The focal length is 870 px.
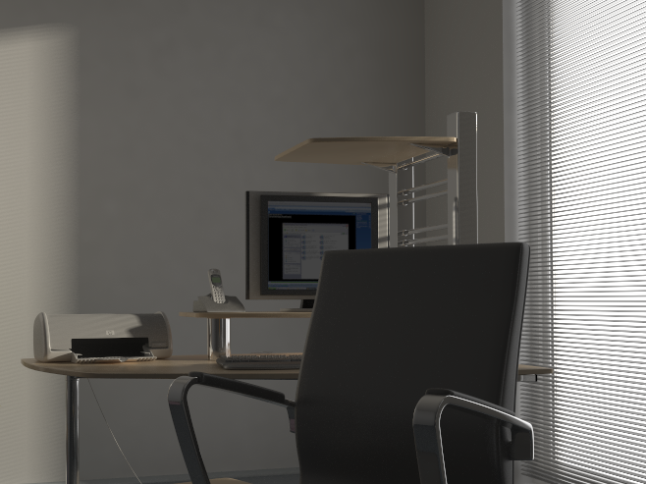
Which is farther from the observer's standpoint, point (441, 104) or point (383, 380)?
point (441, 104)

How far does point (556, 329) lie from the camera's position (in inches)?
164

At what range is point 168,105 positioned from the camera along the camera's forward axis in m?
4.53

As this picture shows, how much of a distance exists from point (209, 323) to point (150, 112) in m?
1.97

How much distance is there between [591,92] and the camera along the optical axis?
379 cm

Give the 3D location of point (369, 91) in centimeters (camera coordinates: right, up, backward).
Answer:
(26, 84, -495)

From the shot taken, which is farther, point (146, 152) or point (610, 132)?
point (146, 152)

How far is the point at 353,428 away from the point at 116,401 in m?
2.77

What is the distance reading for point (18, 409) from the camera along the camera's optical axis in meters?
4.16

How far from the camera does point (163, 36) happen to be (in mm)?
4548

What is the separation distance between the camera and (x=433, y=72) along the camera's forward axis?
4.99m

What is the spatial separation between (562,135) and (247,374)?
2258 millimetres

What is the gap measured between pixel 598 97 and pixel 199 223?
202 cm

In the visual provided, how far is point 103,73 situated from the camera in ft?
14.5

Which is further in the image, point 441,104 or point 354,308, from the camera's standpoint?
point 441,104

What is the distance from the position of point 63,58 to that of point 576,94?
2.47 metres

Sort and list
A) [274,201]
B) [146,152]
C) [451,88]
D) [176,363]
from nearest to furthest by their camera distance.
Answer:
1. [176,363]
2. [274,201]
3. [146,152]
4. [451,88]

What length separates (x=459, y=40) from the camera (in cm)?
472

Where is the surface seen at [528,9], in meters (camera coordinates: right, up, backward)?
(0.96, 1.09, -4.24)

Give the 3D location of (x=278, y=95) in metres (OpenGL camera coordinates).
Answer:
(-0.24, 0.79, -4.75)

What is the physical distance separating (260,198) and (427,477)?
175 cm

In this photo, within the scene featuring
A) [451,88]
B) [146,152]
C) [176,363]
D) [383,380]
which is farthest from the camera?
[451,88]

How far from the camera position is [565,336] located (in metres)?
3.93
